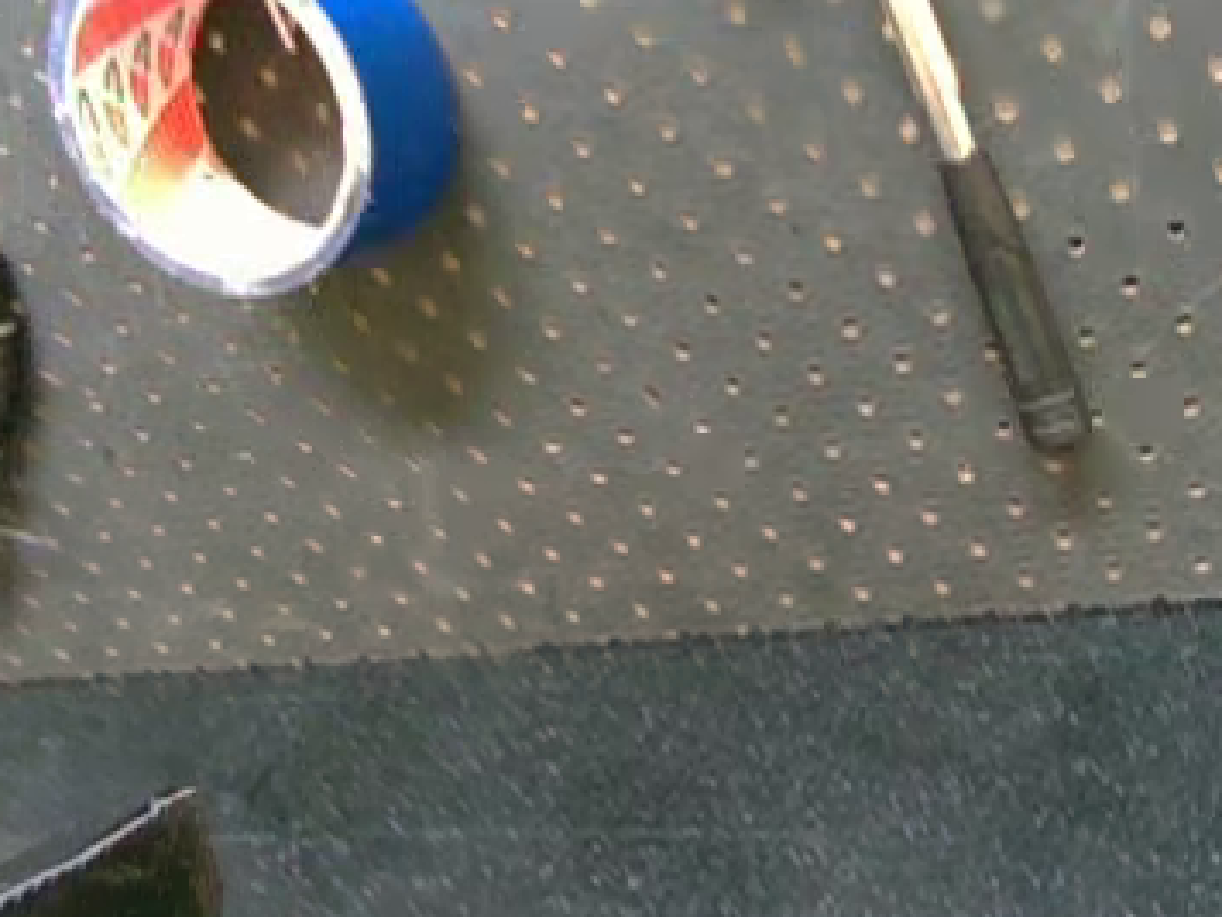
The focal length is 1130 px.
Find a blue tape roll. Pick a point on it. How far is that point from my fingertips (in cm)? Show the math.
Where the fingertips would meet: at (742, 803), depth: about 9.9 cm
Blue tape roll: at (214, 235), depth: about 33.0 cm
Ahead = object depth - fingertip depth = 33.0 - 9.9 = 23.1 cm
Right of the fingertips: about -15.5 cm
Down from the fingertips: about -9.6 cm
Distance = sqrt(ahead^2 + right^2 + down^2) = sqrt(23.1^2 + (-15.5)^2 + (-9.6)^2) = 29.4 cm
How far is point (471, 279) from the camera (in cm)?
34.8
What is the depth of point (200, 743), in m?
0.416
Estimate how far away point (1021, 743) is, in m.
0.317
